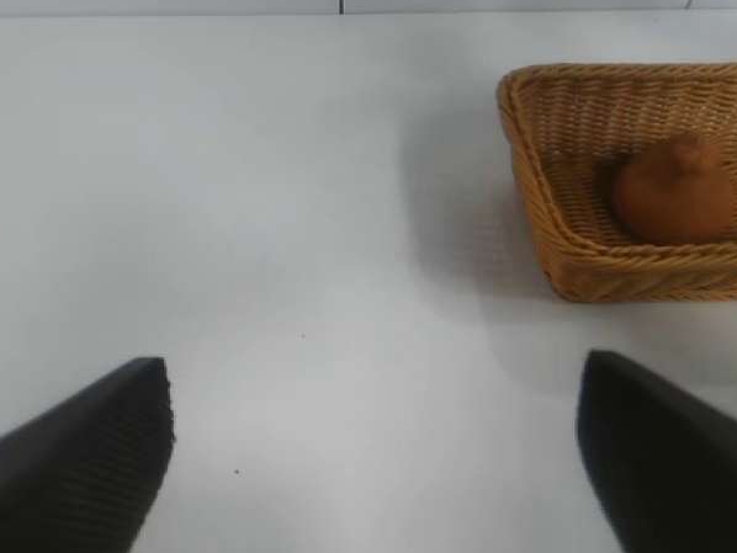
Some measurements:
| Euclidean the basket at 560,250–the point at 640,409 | 29 cm |
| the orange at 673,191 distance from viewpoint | 45 cm |
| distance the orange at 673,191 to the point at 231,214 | 33 cm |
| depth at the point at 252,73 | 61 cm |
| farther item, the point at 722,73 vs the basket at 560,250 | the point at 722,73 |
